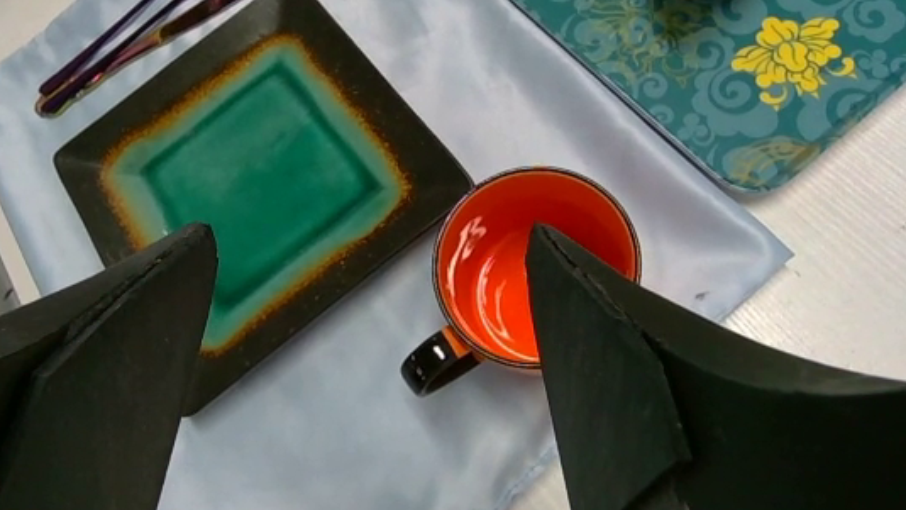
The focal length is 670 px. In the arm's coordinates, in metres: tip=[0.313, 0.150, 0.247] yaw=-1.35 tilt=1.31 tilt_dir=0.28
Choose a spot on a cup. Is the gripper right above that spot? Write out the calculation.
Cup: at (478, 258)
Spot straight below the gripper: (465, 347)
Gap right in the image ≈ 0.003 m
Gap up in the image ≈ 0.050 m
Image right, in the arm's axes = (cos(yaw), sin(yaw)) = (cos(-1.35), sin(-1.35)) = (0.219, -0.976)
Image up, in the arm's axes = (-sin(yaw), cos(yaw)) = (0.976, 0.219)
Move = gap right × image right + gap up × image up = 0.003 × (0.219, -0.976) + 0.050 × (0.976, 0.219) = (0.049, 0.008) m
Goal = tip + move = (0.313, 0.150) + (0.049, 0.008) = (0.362, 0.158) m
Distance to move = √(0.049² + 0.008²) = 0.050 m
Lined up (within 0.02 m)? 0.050 ≥ 0.02, so no
